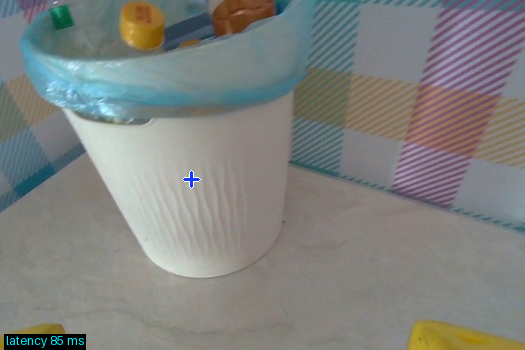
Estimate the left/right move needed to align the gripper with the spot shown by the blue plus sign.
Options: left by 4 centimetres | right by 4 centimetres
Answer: left by 4 centimetres
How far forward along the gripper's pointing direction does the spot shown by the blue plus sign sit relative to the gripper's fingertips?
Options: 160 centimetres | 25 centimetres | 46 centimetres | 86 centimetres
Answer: 25 centimetres
